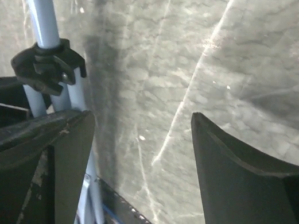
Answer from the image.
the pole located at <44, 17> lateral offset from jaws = left 80 millimetres
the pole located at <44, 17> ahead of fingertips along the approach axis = 86 millimetres
